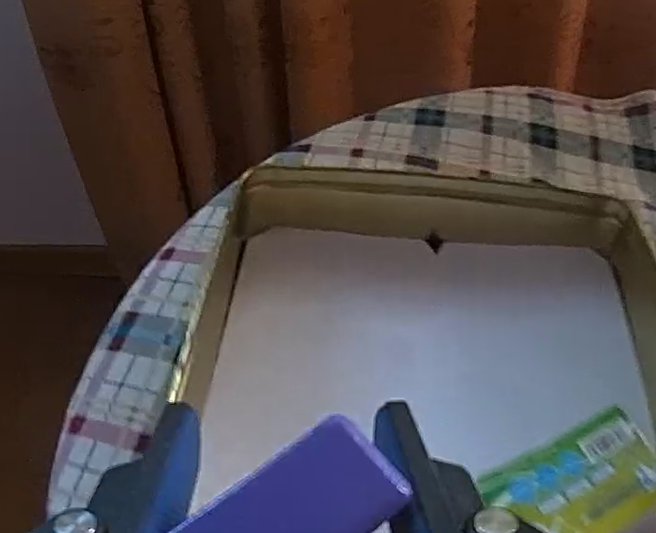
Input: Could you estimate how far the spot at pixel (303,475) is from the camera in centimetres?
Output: 8.2
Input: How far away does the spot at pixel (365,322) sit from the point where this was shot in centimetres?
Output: 24.7
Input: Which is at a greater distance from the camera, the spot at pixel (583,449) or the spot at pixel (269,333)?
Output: spot at pixel (269,333)
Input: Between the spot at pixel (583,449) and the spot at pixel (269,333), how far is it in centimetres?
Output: 13.8
